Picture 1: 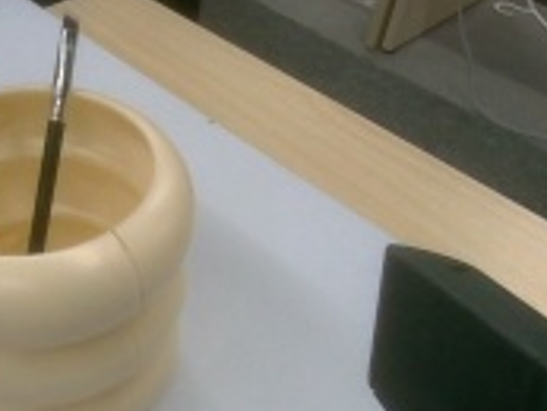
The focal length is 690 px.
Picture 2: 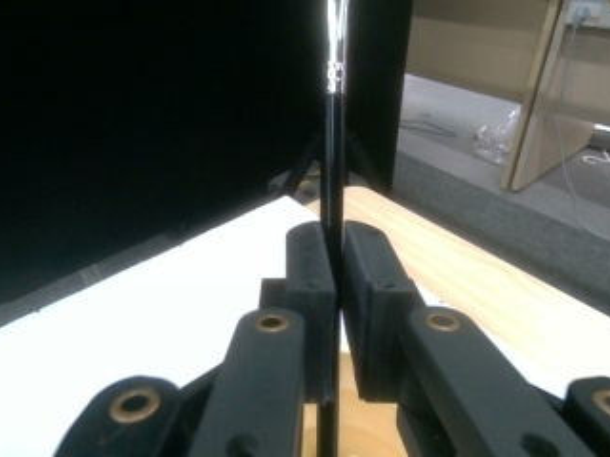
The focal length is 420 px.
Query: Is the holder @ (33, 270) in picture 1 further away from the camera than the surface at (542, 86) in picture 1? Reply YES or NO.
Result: NO
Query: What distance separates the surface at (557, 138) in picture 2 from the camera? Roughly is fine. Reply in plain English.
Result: The distance between the lens and the surface at (557, 138) in picture 2 is 165 cm.
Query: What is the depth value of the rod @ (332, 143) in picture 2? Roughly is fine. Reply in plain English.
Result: The camera sees the rod @ (332, 143) in picture 2 at a depth of 9 cm.
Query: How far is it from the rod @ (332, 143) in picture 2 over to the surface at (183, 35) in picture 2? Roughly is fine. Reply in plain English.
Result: Measured point to point, the rod @ (332, 143) in picture 2 and the surface at (183, 35) in picture 2 are 101 cm apart.
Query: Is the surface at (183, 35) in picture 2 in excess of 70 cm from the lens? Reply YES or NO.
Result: YES
